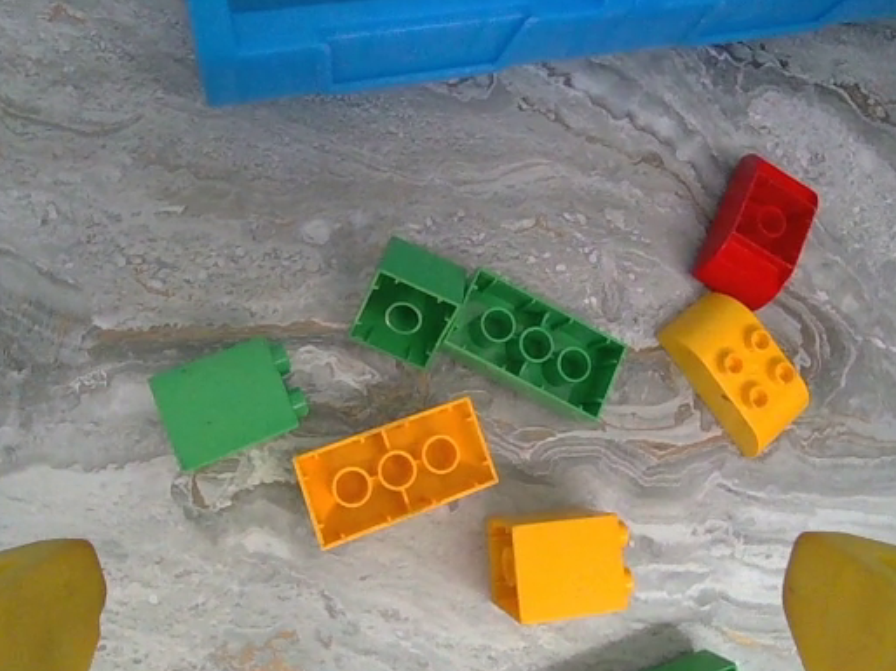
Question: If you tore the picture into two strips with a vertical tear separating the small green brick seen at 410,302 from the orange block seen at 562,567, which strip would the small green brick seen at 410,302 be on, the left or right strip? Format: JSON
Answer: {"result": "left"}

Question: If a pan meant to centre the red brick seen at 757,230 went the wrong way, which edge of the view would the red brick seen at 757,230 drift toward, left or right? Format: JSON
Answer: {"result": "right"}

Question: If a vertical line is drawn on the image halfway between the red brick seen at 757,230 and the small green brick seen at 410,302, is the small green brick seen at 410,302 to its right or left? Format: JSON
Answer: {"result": "left"}

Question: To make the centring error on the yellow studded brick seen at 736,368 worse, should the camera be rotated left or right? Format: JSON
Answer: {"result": "left"}

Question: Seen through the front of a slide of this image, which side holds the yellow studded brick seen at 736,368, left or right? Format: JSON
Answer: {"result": "right"}

